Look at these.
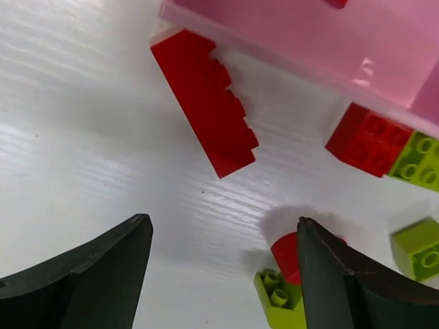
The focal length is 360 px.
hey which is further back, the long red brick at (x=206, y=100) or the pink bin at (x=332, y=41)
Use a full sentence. Of the long red brick at (x=206, y=100) and the pink bin at (x=332, y=41), the one with the larger depth is the pink bin.
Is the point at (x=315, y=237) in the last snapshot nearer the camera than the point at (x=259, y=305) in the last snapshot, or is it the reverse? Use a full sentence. Comparing how far the point at (x=315, y=237) in the last snapshot and the point at (x=259, y=305) in the last snapshot are from the camera, the nearer is the point at (x=315, y=237) in the last snapshot.
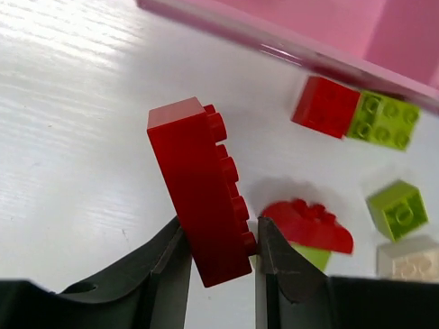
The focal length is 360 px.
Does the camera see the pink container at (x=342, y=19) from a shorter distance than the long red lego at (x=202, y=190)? No
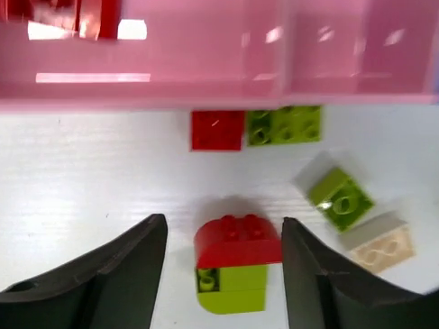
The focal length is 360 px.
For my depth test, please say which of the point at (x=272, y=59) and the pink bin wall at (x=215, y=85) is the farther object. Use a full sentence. Between the point at (x=272, y=59) and the pink bin wall at (x=215, y=85), the more distant from the lens is the pink bin wall at (x=215, y=85).
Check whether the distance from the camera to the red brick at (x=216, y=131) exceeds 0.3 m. No
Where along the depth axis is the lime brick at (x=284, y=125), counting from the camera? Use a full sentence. Measured from the camera, the lime brick at (x=284, y=125) is 0.213 m away.
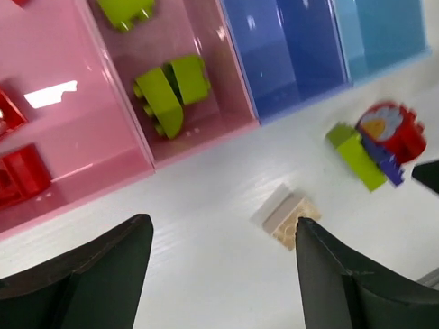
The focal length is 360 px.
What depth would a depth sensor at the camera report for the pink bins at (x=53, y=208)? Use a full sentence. The pink bins at (x=53, y=208) have a depth from the camera of 0.210 m.
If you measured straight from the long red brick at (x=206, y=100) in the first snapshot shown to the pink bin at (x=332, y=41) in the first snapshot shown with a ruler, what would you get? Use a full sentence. The Euclidean distance from the long red brick at (x=206, y=100) in the first snapshot shown to the pink bin at (x=332, y=41) in the first snapshot shown measures 0.074 m.
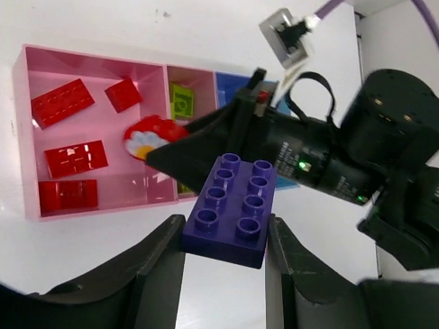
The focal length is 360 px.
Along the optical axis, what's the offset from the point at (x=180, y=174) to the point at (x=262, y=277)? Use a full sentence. Relative to the point at (x=180, y=174), the point at (x=262, y=277) is further back by 0.261 m.
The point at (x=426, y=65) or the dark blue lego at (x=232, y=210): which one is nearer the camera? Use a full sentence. Of the point at (x=426, y=65) and the dark blue lego at (x=232, y=210), the camera is closer to the dark blue lego at (x=232, y=210).
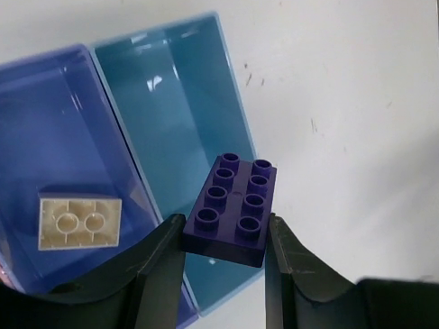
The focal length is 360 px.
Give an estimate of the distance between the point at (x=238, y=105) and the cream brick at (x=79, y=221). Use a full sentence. The 3D distance between the point at (x=238, y=105) and the cream brick at (x=79, y=221) comes to 0.121 m.
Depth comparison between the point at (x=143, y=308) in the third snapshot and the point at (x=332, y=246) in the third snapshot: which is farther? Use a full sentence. From the camera's viewpoint, the farther of the point at (x=143, y=308) in the third snapshot and the point at (x=332, y=246) in the third snapshot is the point at (x=332, y=246) in the third snapshot.
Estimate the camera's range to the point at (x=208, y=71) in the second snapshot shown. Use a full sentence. Relative to the camera, the point at (x=208, y=71) in the second snapshot shown sits at a depth of 0.220 m.
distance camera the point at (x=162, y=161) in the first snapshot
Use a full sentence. The point at (x=162, y=161) in the first snapshot lies at roughly 0.188 m from the camera.
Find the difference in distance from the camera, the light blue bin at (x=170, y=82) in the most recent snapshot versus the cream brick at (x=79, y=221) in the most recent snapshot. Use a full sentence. From the camera, the light blue bin at (x=170, y=82) in the most recent snapshot is more distant than the cream brick at (x=79, y=221) in the most recent snapshot by 0.044 m.
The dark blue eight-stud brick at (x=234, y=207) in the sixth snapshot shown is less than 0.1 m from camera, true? No
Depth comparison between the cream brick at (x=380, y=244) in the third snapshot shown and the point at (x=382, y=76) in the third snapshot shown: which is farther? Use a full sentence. As for the cream brick at (x=380, y=244) in the third snapshot shown and the point at (x=382, y=76) in the third snapshot shown, the farther away is the cream brick at (x=380, y=244) in the third snapshot shown.
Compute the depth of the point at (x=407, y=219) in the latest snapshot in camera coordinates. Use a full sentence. The z-distance from the camera to the point at (x=407, y=219) in the latest snapshot is 0.449 m.
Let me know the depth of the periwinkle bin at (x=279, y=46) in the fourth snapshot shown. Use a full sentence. The depth of the periwinkle bin at (x=279, y=46) in the fourth snapshot shown is 0.301 m.
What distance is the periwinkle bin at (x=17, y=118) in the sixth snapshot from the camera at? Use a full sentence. The distance between the camera and the periwinkle bin at (x=17, y=118) in the sixth snapshot comes out to 0.216 m.
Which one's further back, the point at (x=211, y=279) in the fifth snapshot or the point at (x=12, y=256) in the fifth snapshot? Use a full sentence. Between the point at (x=211, y=279) in the fifth snapshot and the point at (x=12, y=256) in the fifth snapshot, the more distant from the lens is the point at (x=211, y=279) in the fifth snapshot.
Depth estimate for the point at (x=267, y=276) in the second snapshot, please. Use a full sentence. The estimated depth of the point at (x=267, y=276) in the second snapshot from the camera is 0.082 m.
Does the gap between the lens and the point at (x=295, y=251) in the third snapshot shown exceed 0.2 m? No
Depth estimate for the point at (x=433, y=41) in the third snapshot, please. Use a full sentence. Relative to the camera, the point at (x=433, y=41) in the third snapshot sits at a depth of 0.159 m.
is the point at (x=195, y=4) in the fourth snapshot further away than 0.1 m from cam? Yes
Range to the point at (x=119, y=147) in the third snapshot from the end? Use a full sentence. The distance between the camera and the point at (x=119, y=147) in the third snapshot from the end comes out to 0.281 m.
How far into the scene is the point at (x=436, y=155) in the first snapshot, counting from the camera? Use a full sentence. The distance from the camera to the point at (x=436, y=155) in the first snapshot is 0.193 m.
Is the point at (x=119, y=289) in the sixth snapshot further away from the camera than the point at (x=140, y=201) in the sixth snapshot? No
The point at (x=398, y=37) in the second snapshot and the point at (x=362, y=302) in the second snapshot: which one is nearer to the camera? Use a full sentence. For the point at (x=398, y=37) in the second snapshot versus the point at (x=362, y=302) in the second snapshot, closer to the camera is the point at (x=362, y=302) in the second snapshot.
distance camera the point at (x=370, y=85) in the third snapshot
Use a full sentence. The distance between the camera and the point at (x=370, y=85) in the third snapshot comes out to 0.206 m.
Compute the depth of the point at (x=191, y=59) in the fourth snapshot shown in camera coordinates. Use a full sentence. The depth at the point at (x=191, y=59) in the fourth snapshot shown is 0.251 m.
